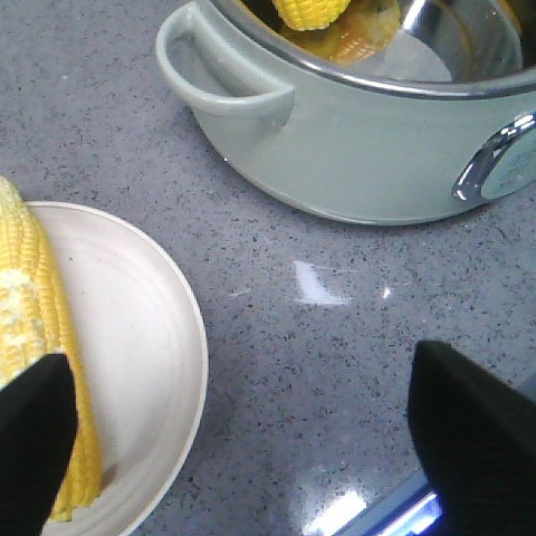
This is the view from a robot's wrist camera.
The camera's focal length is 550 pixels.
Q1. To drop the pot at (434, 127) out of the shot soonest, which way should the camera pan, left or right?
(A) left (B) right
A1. (A) left

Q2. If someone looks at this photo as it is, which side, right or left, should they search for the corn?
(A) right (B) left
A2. (B) left

